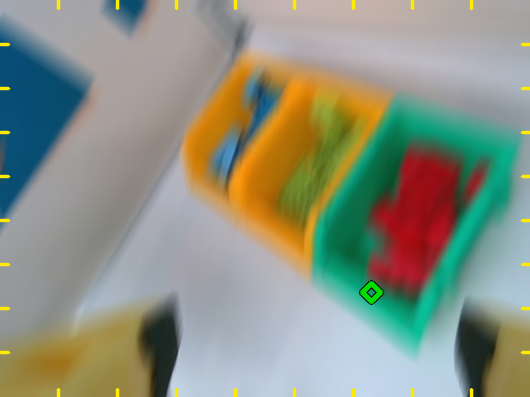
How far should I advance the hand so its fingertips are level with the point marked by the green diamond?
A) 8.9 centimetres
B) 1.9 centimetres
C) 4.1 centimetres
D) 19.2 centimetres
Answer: D
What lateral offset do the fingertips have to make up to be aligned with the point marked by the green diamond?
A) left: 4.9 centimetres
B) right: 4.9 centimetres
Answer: B
